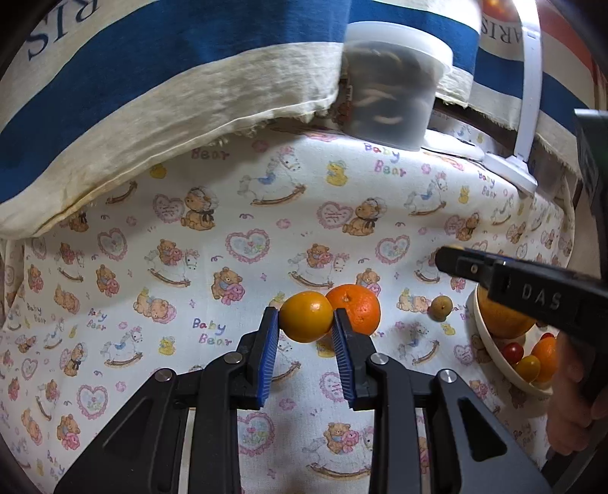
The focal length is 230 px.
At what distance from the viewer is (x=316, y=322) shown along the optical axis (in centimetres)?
10.7

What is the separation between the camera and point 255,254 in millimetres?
193

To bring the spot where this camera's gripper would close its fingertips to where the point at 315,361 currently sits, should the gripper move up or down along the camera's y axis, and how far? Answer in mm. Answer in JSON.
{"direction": "down", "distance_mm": 49}

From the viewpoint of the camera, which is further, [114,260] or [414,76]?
[114,260]

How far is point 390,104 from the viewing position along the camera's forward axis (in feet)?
0.48

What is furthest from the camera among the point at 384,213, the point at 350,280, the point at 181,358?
the point at 350,280

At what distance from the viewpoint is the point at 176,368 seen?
146mm

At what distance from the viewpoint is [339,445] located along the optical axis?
0.369 feet

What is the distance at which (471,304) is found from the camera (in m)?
0.23

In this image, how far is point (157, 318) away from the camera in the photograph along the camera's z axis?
17.9cm

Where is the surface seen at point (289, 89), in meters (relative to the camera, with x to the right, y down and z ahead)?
(-0.007, -0.091, 0.106)

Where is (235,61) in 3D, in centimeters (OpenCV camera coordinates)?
(-3.4, -9.7, 8.4)

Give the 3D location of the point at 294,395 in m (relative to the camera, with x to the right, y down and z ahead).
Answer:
(-0.006, 0.100, 0.143)

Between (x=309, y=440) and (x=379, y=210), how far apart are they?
179 mm

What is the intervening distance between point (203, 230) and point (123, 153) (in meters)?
0.09

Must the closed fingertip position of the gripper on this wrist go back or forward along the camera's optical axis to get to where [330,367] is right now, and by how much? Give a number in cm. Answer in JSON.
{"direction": "forward", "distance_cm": 3.4}

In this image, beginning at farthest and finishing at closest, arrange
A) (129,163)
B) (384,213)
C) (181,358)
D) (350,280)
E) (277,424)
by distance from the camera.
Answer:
(350,280) → (384,213) → (181,358) → (277,424) → (129,163)

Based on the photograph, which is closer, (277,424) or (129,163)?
(129,163)

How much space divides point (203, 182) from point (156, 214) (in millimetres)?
51

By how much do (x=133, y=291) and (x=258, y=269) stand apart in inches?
5.09

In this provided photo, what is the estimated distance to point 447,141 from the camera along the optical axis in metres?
0.20

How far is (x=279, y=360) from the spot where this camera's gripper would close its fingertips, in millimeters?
62

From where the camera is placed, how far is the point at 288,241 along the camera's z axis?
0.19 m

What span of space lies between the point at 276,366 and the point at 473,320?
21.9 cm

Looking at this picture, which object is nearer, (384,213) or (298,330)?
(298,330)

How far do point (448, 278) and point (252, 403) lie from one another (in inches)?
10.35

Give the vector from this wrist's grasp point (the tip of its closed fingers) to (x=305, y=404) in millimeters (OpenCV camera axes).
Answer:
(2, 70, 7)
